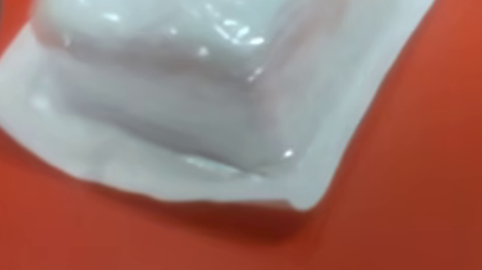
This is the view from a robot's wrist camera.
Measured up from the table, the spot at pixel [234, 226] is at 0.0 inches.
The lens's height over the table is 6.0 inches.
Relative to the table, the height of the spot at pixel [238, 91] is 0.7 inches.
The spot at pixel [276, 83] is 0.6 inches above the table.
